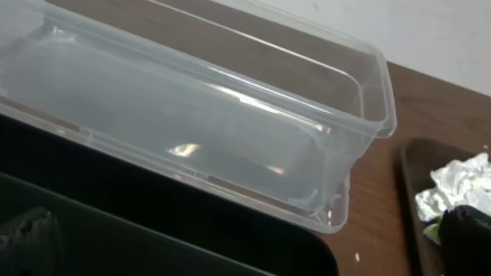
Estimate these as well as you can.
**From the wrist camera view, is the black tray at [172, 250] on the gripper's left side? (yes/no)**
Yes.

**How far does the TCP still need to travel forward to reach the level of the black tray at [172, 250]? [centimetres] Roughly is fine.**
12cm from the fingertips.

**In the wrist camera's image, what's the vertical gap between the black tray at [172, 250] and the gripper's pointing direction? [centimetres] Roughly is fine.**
A correction of 14cm down.

